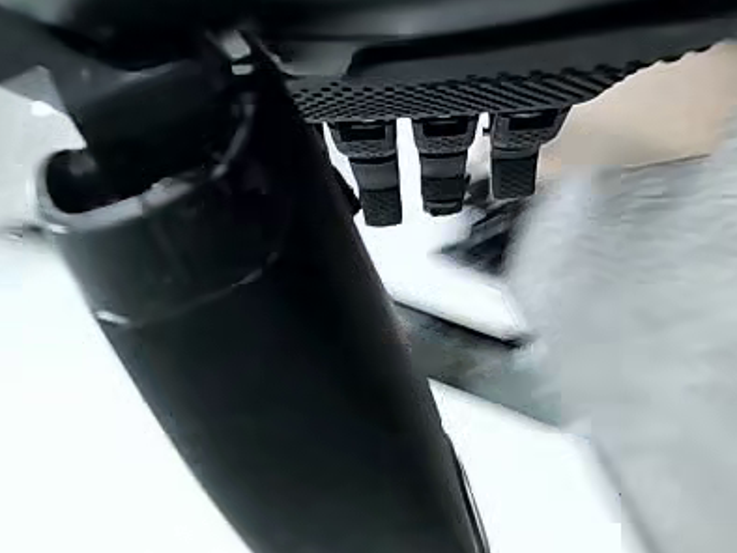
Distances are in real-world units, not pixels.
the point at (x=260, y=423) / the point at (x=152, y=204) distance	2.9 cm.
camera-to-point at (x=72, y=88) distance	6.4 cm.
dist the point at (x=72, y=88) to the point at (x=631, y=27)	6.4 cm.
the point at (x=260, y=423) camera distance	6.9 cm.
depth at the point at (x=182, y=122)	6.4 cm.
